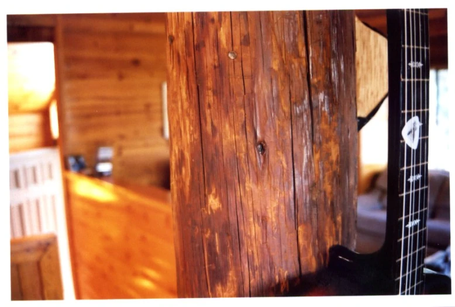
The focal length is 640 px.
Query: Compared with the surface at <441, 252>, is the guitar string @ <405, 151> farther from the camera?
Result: No
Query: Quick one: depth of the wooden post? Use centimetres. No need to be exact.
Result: 63 centimetres
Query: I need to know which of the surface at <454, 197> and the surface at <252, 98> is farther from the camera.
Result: The surface at <454, 197>
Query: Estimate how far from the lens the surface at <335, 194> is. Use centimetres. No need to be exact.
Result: 66 centimetres
